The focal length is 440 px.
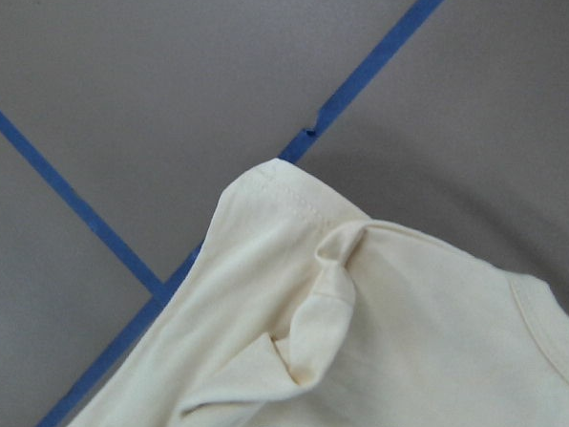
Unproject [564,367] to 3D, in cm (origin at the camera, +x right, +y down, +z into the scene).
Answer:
(11.5, 6.3, 17.9)

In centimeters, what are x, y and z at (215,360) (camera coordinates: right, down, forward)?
(-3.5, 7.5, 22.6)

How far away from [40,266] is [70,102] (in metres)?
0.105

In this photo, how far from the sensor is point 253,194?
0.225 meters

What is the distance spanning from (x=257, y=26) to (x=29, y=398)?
0.885 feet

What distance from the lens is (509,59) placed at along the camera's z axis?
0.206 m

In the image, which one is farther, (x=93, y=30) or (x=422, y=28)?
(x=93, y=30)

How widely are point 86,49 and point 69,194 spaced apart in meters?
0.089

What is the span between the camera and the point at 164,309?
24.6 centimetres

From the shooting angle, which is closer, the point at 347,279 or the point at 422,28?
the point at 347,279

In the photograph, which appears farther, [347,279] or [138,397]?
[138,397]

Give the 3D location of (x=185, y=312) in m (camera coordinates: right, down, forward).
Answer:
(-0.053, 0.053, 0.236)

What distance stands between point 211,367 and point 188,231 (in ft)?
0.246

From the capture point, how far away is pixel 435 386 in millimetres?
197

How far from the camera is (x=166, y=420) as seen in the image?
0.232 m

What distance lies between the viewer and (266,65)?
237 mm

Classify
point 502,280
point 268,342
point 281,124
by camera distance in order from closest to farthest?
point 502,280, point 268,342, point 281,124

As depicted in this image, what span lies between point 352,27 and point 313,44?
0.070ft

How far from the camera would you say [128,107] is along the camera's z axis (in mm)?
261

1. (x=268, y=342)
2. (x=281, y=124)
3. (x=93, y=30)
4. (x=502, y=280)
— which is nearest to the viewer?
(x=502, y=280)

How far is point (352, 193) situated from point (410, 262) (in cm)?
5.1

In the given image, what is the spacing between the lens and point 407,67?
0.712ft

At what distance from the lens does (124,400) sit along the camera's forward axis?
0.811ft
